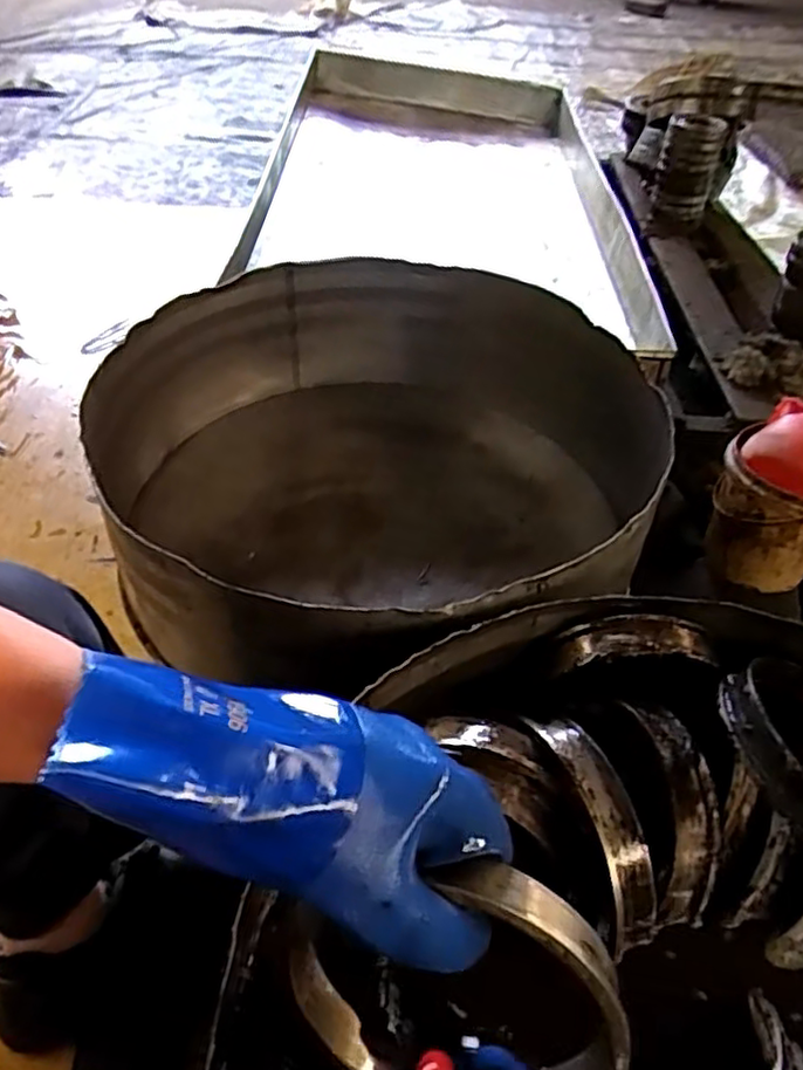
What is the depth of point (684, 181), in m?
1.554
